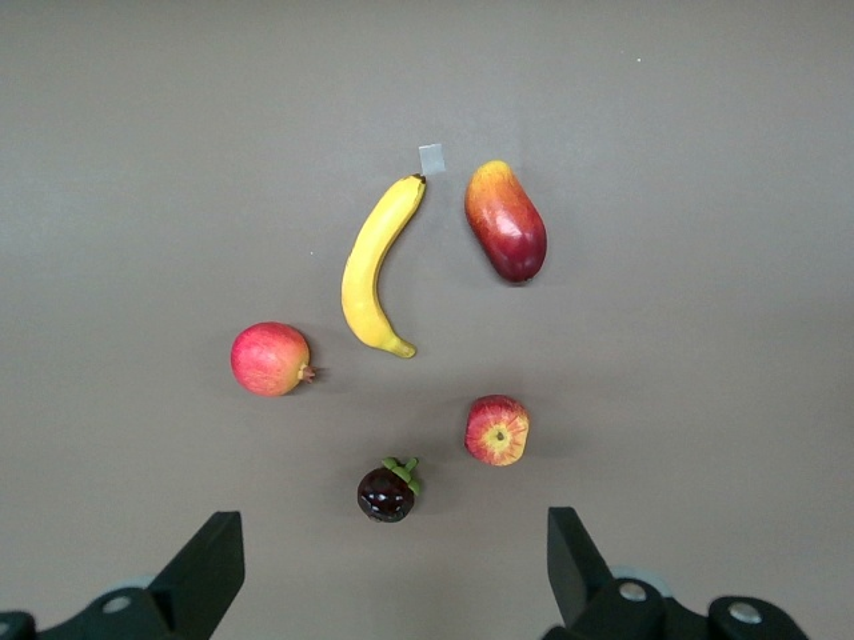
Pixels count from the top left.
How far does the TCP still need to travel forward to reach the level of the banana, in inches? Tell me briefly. About 14.4 in along the axis.
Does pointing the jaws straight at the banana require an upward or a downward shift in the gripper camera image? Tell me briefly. Up, toward the banana.
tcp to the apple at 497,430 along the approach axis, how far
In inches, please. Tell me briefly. About 13.3 in, forward only.
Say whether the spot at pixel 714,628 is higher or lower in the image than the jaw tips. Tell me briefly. The spot at pixel 714,628 is lower in the image.
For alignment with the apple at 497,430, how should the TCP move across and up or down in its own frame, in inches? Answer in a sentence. Move 2.9 in to the right and 2.7 in down.
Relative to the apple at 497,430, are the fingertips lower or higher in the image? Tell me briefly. In the image, the fingertips appear lower than the apple at 497,430.
